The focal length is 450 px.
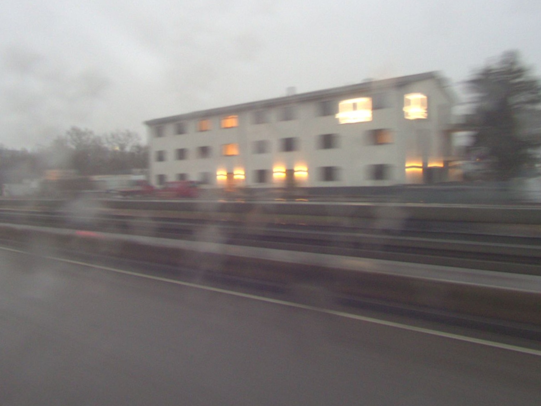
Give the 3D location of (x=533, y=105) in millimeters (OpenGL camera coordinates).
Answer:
(24012, 8737, -42747)

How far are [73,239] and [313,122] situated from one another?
102ft

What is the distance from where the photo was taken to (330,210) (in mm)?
6857

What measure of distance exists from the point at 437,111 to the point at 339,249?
134ft

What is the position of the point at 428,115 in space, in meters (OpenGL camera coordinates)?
(14.22, 7.72, -41.33)

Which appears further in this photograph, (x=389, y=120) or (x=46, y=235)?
(x=389, y=120)

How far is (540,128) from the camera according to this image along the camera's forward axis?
41906 millimetres

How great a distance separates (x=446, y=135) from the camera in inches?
1807

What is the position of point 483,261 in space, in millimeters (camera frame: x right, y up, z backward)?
(2452, -649, -5428)

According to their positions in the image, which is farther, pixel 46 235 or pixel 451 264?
pixel 46 235

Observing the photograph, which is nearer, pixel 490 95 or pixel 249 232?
pixel 249 232

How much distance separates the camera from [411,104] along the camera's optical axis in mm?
37281

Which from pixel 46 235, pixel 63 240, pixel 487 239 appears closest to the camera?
pixel 487 239

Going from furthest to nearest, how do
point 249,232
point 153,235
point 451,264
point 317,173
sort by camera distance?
point 317,173, point 153,235, point 249,232, point 451,264

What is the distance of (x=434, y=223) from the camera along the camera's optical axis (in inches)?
240

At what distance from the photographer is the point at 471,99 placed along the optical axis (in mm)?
35604

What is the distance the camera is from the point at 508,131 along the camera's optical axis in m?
32.5

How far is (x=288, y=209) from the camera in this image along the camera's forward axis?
23.9 ft

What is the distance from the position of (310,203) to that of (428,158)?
120 ft

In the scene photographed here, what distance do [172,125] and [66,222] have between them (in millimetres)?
42793

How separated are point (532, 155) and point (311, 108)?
17.7 meters

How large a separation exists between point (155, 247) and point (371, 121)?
102 ft

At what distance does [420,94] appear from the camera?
3932 cm
